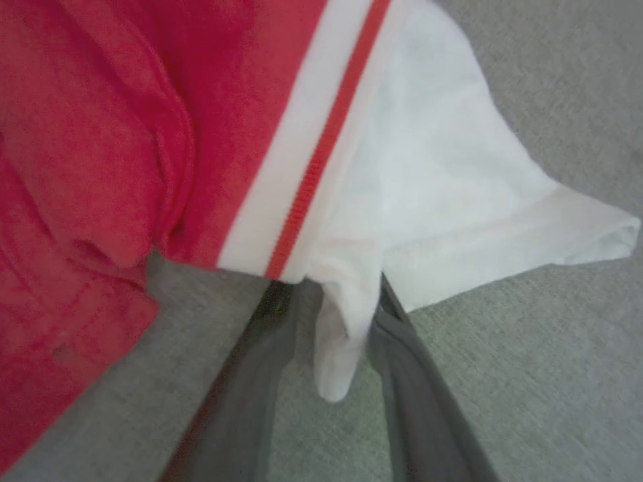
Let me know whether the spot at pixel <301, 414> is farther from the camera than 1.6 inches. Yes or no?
yes
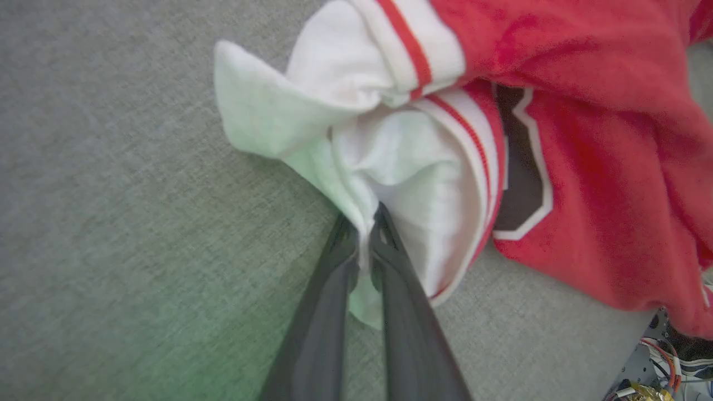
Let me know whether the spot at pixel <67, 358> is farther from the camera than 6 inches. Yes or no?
no
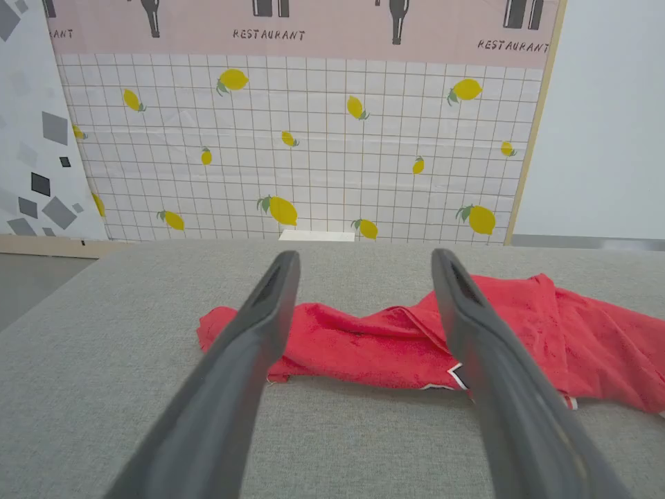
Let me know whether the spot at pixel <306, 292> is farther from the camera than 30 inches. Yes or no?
no
